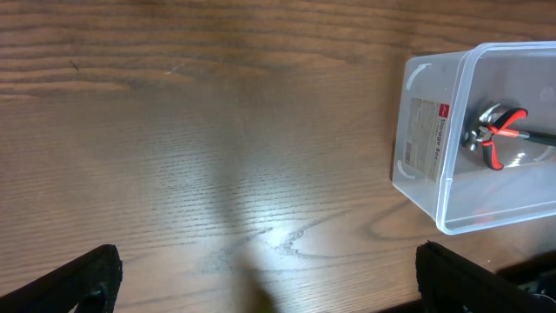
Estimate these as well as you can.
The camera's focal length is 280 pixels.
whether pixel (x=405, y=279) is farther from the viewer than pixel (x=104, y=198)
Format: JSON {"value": true}
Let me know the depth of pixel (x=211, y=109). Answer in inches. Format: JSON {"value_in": 11.4}
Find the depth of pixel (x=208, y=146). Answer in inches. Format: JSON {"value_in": 11.8}
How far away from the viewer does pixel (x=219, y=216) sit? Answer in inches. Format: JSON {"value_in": 13.0}
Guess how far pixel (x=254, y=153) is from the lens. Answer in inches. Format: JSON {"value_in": 12.4}
